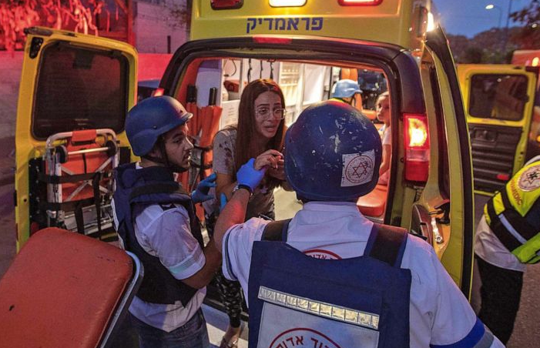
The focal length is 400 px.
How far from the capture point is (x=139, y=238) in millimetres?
1690

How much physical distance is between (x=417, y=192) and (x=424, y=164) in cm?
25

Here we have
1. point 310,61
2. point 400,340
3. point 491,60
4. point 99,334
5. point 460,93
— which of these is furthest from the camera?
point 491,60

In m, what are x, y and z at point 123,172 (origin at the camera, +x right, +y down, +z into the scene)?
(-0.68, -0.01, 1.83)

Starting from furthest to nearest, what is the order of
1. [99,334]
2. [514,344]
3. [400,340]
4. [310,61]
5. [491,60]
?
[491,60] > [514,344] > [310,61] > [99,334] > [400,340]

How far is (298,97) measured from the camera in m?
7.86

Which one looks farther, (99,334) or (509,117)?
(509,117)

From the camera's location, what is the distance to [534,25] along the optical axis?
17114 mm

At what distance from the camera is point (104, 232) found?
3.27m

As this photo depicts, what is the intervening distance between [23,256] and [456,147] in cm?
234

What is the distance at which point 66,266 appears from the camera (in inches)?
60.9

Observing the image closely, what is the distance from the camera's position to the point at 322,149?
117 centimetres

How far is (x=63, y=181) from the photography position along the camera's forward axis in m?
2.89

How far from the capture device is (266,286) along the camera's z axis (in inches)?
48.5

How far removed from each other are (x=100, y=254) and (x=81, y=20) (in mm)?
8214

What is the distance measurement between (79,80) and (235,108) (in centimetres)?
246

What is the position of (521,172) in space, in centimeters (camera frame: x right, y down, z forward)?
(177, -1, 280)

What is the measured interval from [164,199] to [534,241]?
2410 mm

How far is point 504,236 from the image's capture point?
2742 millimetres

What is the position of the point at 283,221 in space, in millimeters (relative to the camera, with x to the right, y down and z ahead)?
(46, 160, 1344)

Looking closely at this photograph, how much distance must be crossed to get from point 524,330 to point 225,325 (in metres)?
2.75

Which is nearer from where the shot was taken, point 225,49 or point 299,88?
point 225,49

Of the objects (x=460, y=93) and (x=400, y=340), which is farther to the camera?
(x=460, y=93)
